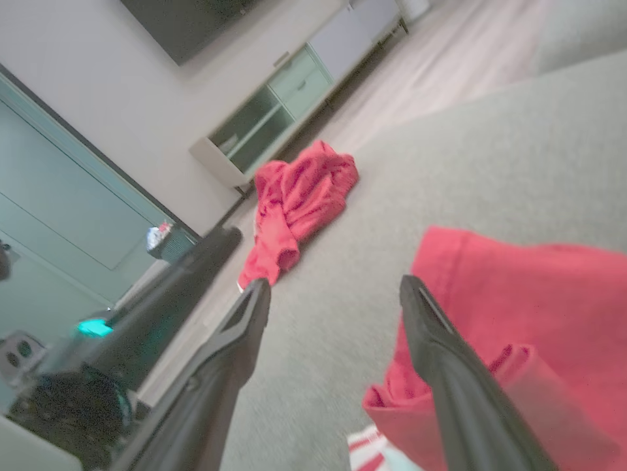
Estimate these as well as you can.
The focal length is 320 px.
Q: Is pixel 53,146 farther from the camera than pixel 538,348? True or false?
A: True.
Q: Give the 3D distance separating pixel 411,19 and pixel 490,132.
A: The distance separating pixel 411,19 and pixel 490,132 is roughly 3.330 m.
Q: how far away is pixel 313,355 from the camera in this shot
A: The picture puts pixel 313,355 at a depth of 0.240 m.
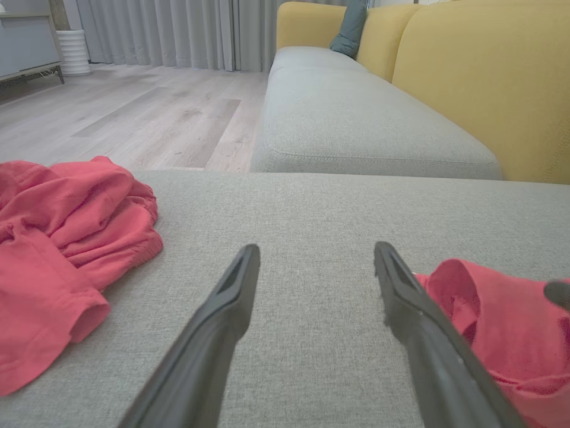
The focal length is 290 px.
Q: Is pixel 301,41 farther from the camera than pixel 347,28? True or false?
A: True.
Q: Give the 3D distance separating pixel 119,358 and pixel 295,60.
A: The distance separating pixel 119,358 and pixel 295,60 is roughly 1.758 m.
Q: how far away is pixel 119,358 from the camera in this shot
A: The picture puts pixel 119,358 at a depth of 0.186 m.
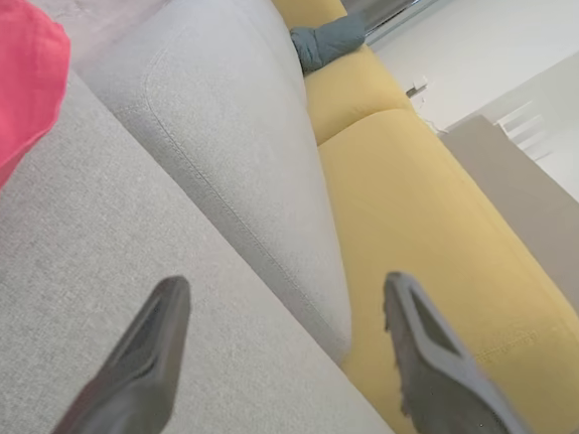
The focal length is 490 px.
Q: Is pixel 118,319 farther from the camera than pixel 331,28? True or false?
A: False.
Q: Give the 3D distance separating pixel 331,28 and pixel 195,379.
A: The distance separating pixel 331,28 and pixel 195,379 is roughly 2.453 m.
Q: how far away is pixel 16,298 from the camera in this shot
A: The picture puts pixel 16,298 at a depth of 0.219 m.
